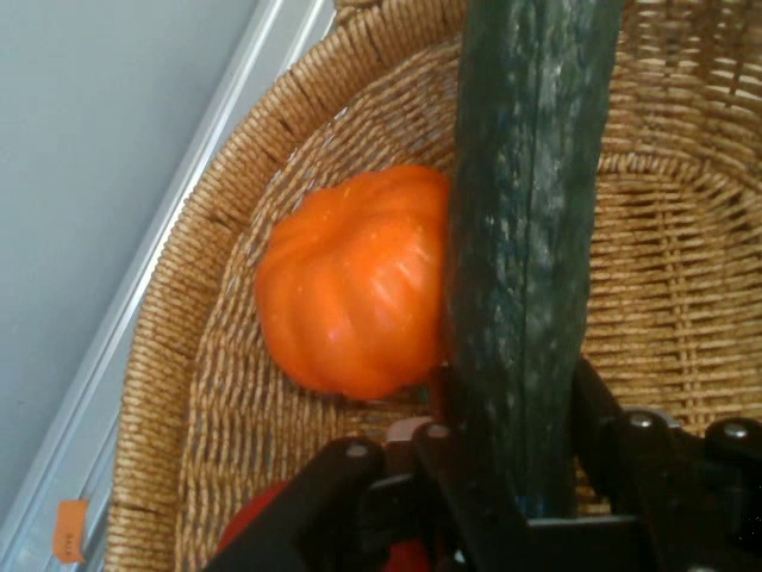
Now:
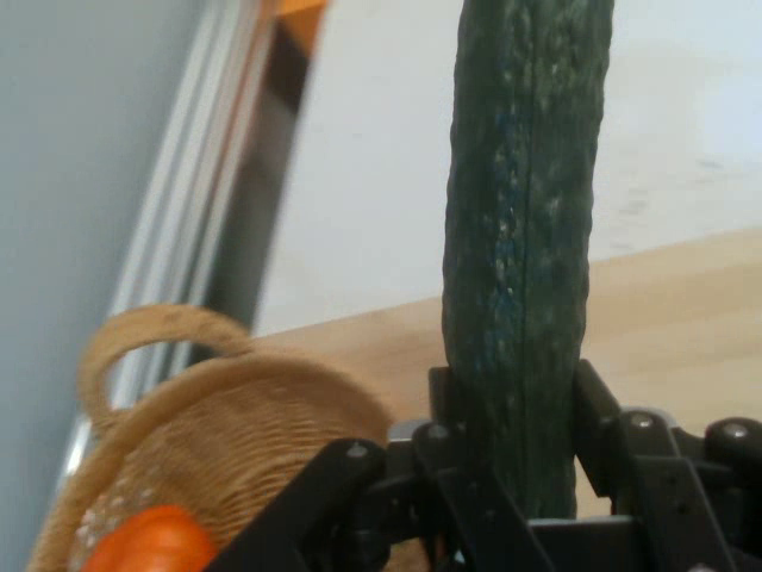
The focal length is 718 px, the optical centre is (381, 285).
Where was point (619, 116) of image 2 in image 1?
out of view
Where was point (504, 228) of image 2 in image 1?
moved
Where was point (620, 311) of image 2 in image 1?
out of view
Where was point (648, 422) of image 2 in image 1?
on the gripper
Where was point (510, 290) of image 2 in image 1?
moved
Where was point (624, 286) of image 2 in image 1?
out of view
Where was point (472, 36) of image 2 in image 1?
moved
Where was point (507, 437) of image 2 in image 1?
moved
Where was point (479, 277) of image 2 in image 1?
moved
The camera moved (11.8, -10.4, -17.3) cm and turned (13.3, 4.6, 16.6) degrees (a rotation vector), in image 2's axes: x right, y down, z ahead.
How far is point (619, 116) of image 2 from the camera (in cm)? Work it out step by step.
Match in image 1: out of view, so can't triangulate
Estimated depth ≈ 42.6 cm
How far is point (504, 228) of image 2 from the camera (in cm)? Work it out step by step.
Match in image 1: it moved, so can't triangulate
Estimated depth ≈ 15.5 cm
